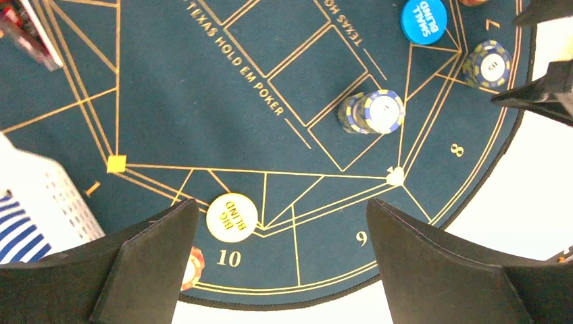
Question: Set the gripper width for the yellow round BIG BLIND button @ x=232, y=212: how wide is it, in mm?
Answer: 50

